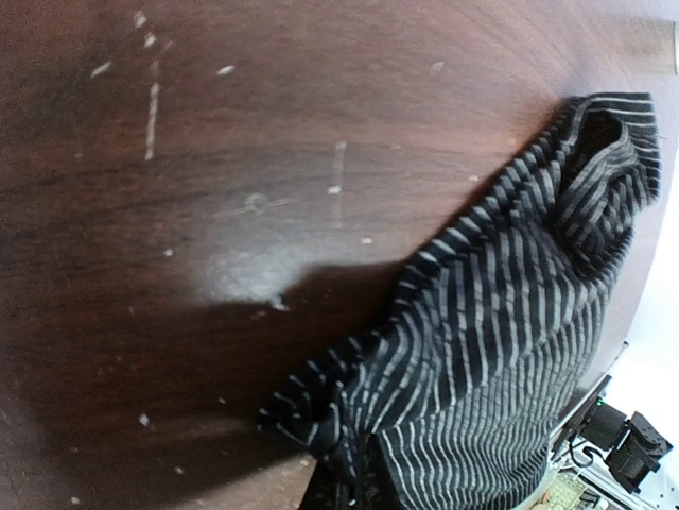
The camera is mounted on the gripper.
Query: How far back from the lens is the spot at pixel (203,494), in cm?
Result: It's 7.9 centimeters away.
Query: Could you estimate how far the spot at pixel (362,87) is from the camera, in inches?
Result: Roughly 2.6 inches from the viewpoint.
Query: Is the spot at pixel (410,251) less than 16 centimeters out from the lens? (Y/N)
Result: Y
